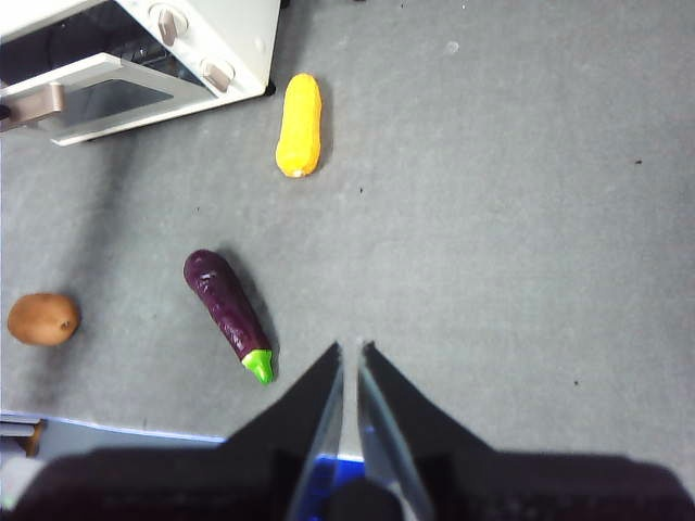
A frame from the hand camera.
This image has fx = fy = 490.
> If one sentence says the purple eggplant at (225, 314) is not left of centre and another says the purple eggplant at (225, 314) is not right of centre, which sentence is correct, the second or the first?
The second
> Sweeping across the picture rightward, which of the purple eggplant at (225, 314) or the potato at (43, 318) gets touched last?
The purple eggplant
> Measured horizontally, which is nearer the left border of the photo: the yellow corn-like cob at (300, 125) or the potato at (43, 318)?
The potato
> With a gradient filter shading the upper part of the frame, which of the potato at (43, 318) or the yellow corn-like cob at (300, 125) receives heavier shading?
The yellow corn-like cob
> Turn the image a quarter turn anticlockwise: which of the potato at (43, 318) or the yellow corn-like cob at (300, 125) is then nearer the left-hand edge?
The yellow corn-like cob
